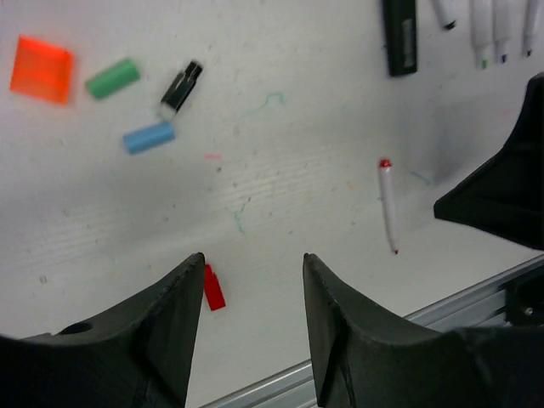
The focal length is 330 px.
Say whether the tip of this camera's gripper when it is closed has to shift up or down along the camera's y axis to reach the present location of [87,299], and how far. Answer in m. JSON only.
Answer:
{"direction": "down", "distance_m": 0.039}

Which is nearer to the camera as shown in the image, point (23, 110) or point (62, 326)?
point (23, 110)

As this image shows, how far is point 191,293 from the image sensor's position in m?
0.120

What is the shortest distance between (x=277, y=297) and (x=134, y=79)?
191 millimetres

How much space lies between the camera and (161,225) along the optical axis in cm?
23.1

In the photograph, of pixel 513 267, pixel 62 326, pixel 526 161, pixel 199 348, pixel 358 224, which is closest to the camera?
pixel 526 161

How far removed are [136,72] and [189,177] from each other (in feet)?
0.237

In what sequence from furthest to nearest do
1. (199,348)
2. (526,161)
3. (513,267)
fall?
(513,267) → (199,348) → (526,161)

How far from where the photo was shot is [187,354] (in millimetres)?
114

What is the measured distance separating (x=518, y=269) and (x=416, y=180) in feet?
0.615

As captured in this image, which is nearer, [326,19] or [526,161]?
[526,161]

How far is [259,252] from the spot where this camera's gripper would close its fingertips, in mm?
112

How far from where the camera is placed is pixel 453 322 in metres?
0.350

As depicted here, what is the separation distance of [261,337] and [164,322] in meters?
0.206

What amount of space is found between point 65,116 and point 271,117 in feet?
0.430

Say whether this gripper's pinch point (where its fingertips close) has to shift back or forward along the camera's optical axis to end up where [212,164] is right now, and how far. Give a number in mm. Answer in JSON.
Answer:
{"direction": "forward", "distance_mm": 85}

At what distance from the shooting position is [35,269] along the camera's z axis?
0.690ft

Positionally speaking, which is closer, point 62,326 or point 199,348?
point 62,326

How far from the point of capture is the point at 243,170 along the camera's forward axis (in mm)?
241

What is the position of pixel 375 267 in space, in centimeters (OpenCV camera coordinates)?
(8.9, 5.5, 30.1)

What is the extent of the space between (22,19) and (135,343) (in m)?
0.205

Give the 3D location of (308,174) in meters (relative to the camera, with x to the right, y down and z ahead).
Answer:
(0.025, -0.025, 0.259)

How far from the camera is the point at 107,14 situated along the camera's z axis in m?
0.193

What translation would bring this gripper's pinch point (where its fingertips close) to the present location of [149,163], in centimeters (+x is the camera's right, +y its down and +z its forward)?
(-7.7, -5.3, 7.1)

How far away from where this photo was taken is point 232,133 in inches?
9.16

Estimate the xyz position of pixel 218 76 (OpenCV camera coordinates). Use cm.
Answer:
(-4.0, -8.7, 22.1)

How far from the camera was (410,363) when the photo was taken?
43 mm
